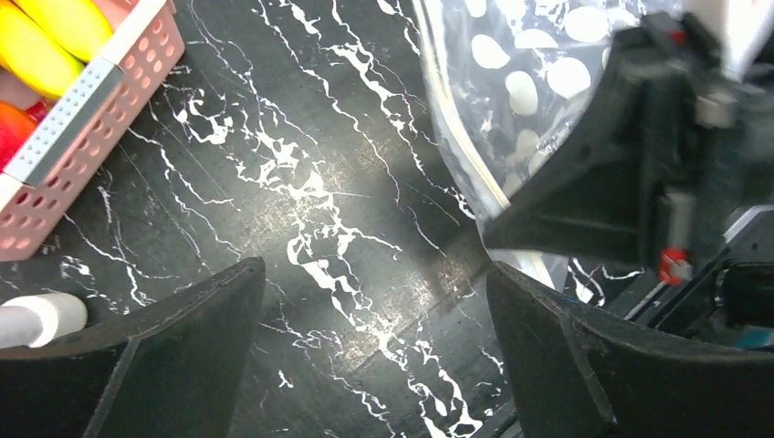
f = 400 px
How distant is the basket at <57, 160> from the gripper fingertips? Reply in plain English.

The gap from the gripper tips to the basket at <57, 160> is around 19.6 cm.

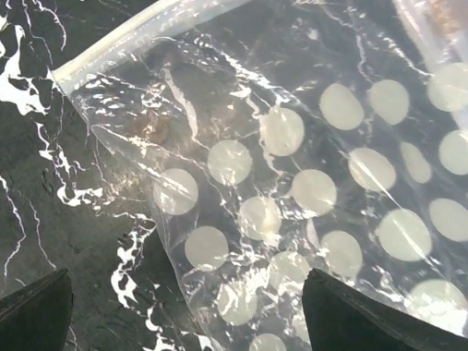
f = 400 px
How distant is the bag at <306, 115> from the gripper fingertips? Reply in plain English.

The gap from the gripper tips to the bag at <306, 115> is around 16.4 cm.

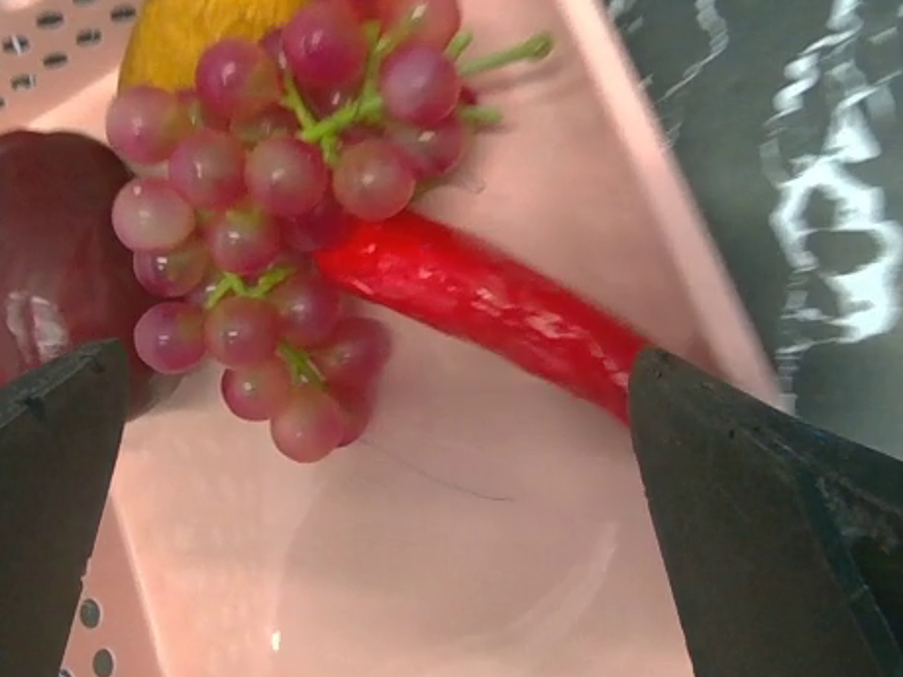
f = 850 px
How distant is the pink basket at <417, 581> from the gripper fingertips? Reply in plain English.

The gap from the gripper tips to the pink basket at <417, 581> is around 10.7 cm.

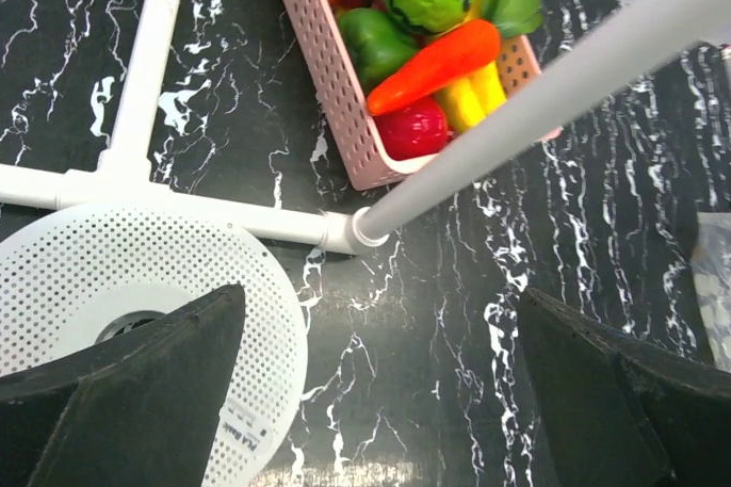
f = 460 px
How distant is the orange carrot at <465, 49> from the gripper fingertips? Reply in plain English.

The gap from the gripper tips to the orange carrot at <465, 49> is around 31.7 cm.

